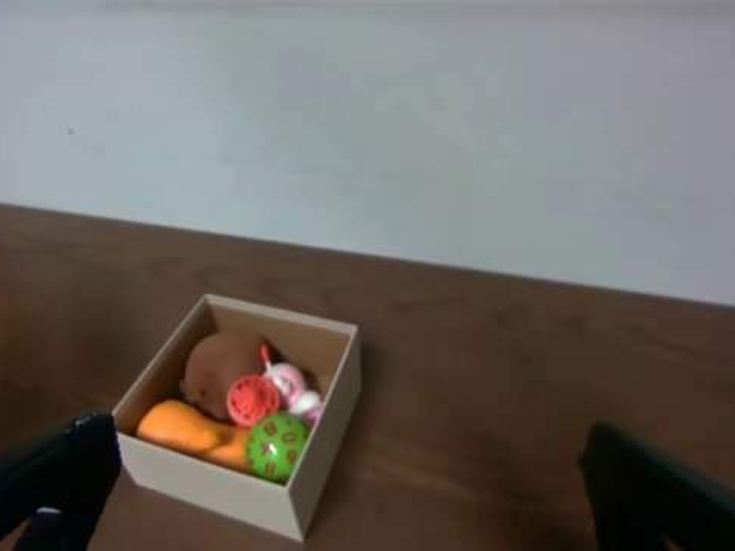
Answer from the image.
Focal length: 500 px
Looking at this photo, what's the depth of pixel (470,259)? Reply in plain English. Looks like 72.9 cm.
Looking at this photo, what's the depth of pixel (209,515)? Reply in plain English. Looks like 47.5 cm.
Looking at this photo, what's the depth of pixel (29,271)? Reply in plain English. Looks like 76.8 cm.
